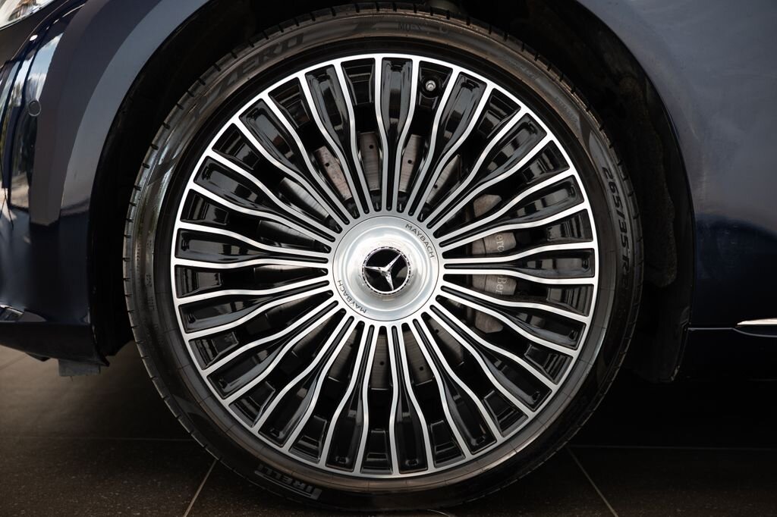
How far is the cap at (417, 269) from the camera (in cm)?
97.1
